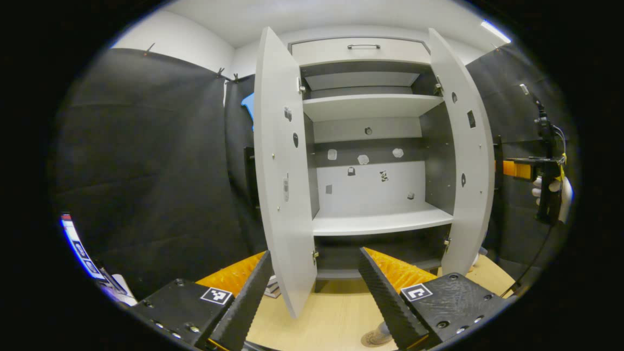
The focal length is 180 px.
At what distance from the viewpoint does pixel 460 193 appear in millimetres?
360

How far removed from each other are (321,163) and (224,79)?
100.2 cm

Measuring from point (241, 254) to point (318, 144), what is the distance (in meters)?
1.007

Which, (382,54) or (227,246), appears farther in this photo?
(227,246)

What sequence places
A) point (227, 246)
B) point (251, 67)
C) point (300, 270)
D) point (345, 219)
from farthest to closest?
point (251, 67)
point (227, 246)
point (345, 219)
point (300, 270)

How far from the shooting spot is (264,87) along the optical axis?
9.68 inches

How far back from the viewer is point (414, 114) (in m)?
0.597

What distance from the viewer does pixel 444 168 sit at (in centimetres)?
46.9

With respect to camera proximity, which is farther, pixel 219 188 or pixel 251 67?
pixel 251 67

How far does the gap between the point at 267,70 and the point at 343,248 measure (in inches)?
30.40

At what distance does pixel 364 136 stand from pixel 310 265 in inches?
23.34

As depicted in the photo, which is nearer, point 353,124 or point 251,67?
point 353,124

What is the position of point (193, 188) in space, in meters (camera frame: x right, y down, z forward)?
(-0.649, 0.083, 0.782)

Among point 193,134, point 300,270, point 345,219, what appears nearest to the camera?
point 300,270

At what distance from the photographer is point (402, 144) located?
2.186 feet

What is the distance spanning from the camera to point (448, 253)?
0.376 meters

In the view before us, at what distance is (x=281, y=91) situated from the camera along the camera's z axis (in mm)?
317

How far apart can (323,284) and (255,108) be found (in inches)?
28.96

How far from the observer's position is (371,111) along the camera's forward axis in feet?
1.928

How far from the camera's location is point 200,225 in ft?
2.604

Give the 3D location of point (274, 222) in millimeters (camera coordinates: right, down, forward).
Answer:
(-59, 84, 261)

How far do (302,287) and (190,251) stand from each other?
0.745 m

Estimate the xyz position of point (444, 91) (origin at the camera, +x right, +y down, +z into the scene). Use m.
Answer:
(0.408, -0.295, 0.351)
